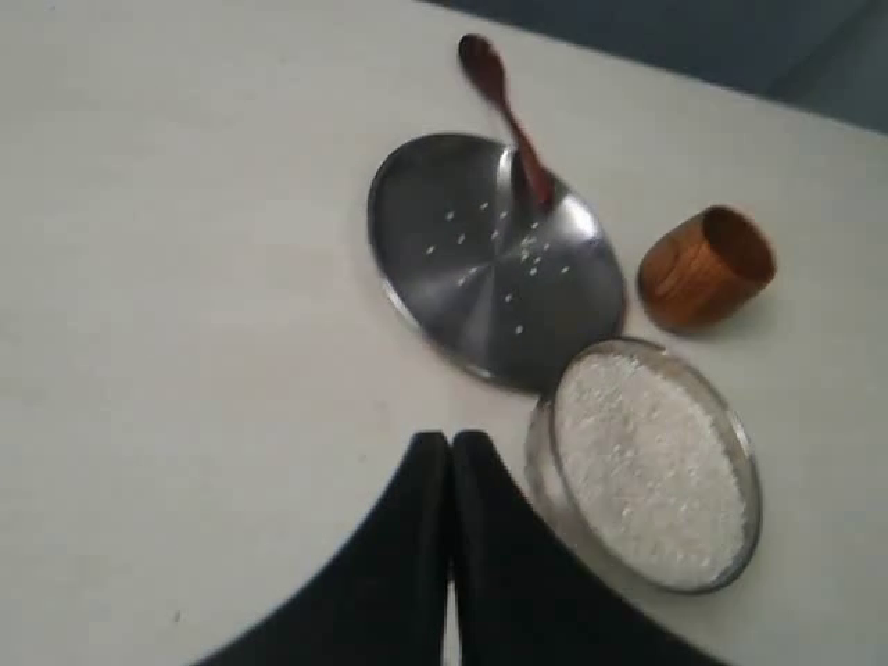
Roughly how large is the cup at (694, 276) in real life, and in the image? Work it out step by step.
Actual span ≈ 9.8 cm
Edges: (646, 309), (761, 232)
Span in pixels = √((761 − 646)² + (309 − 232)²) = 138 px
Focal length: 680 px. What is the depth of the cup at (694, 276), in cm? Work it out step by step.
Depth = focal length × actual span / span in pixels = 680 × 9.8 / 138 = 48.3 cm
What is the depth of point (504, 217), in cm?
50.5
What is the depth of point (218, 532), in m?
0.317
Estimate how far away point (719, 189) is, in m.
0.664
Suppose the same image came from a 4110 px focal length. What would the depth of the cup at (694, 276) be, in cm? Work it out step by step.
Depth = focal length × actual span / span in pixels = 4110 × 9.8 / 138 = 291.9 cm
